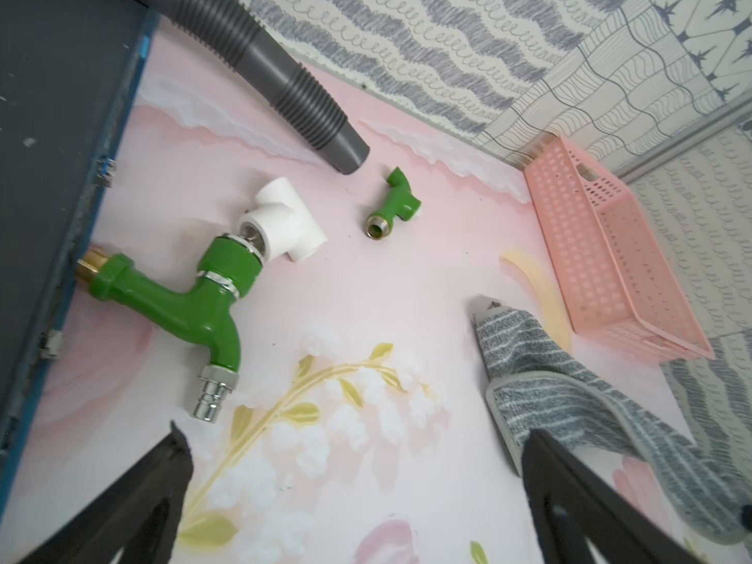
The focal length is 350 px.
Reading the image from its right edge, does the white tee at (283, 223) come later than the dishcloth at (563, 390)?
(A) yes
(B) no
(A)

Would the dishcloth at (563, 390) have to move leftward in the picture to reach its centre?
(A) no
(B) yes
(B)

If you swept your eyes down from the top edge of the picture, which of the white tee at (283, 223) or the dishcloth at (563, 390) would you come to first?
(A) the white tee
(B) the dishcloth
(A)

